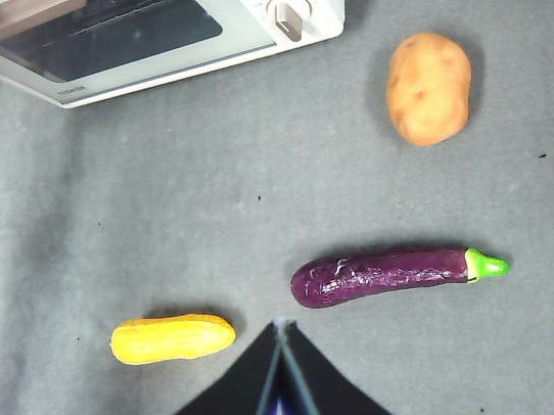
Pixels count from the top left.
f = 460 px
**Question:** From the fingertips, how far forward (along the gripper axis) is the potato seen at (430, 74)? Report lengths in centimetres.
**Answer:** ~26.0 centimetres

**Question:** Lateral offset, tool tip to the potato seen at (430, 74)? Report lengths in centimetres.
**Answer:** right by 11.2 centimetres

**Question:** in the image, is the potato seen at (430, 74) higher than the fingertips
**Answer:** yes

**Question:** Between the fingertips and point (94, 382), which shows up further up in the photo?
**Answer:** the fingertips

